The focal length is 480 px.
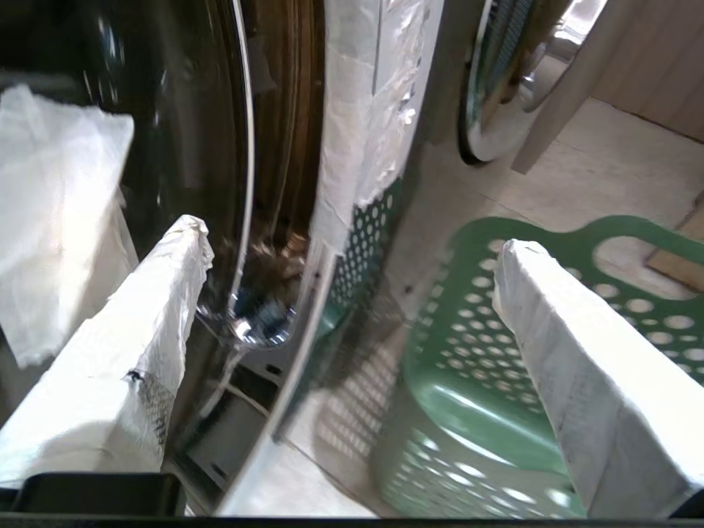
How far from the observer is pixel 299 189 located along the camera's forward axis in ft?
1.21

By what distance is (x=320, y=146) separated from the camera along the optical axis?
33.7 cm

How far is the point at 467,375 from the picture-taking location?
66.8 centimetres

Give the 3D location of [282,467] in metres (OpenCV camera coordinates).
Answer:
(-0.092, 0.270, 0.621)

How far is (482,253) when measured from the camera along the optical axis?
1.768ft

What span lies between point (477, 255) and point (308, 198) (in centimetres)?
24.5

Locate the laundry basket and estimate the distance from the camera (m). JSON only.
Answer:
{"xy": [479, 381], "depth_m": 0.668}

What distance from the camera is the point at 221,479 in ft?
1.52

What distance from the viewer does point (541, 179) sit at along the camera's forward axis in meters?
1.21

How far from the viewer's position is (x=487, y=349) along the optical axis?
0.63 meters

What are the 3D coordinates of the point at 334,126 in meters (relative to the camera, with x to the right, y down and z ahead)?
(-0.013, -0.093, 0.325)

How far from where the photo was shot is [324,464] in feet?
2.07

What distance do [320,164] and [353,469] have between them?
17.46 inches
